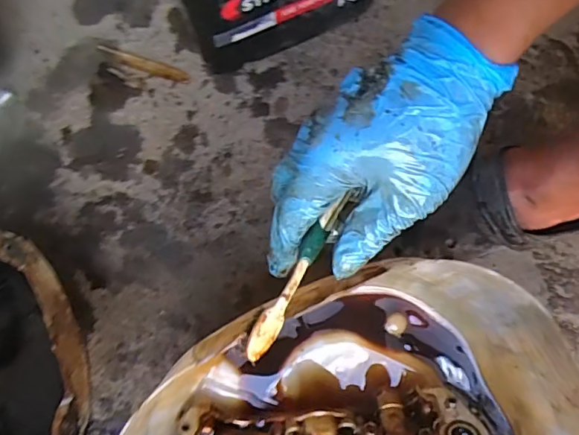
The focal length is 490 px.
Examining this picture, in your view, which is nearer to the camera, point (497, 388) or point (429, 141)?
point (429, 141)

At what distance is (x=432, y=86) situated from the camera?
22.9 centimetres

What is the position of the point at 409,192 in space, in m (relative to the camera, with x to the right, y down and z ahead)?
(0.059, -0.012, 0.240)

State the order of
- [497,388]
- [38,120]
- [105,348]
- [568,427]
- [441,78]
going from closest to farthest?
[441,78] → [568,427] → [497,388] → [105,348] → [38,120]

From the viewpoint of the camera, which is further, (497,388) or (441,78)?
(497,388)

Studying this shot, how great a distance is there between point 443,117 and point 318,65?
33.8 cm

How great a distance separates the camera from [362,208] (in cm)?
26.1

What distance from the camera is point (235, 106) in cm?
53.6

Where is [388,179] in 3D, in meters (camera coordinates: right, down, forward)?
(0.048, -0.018, 0.238)

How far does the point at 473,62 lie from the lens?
225 mm

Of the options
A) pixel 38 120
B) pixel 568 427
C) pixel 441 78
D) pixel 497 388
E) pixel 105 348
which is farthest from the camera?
pixel 38 120

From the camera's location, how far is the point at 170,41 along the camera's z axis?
556 millimetres

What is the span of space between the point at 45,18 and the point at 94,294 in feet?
1.060

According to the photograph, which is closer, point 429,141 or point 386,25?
point 429,141

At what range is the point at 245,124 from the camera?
20.88 inches

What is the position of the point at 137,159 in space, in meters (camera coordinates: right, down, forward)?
(-0.163, -0.062, 0.526)

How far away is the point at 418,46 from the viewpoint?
0.787ft

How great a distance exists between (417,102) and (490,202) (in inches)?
8.54

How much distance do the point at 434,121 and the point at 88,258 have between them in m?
0.390

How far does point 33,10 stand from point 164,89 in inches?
7.16

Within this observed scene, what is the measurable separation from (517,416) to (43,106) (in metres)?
0.559

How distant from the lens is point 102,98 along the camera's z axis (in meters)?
0.539

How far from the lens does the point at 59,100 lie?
0.537 metres
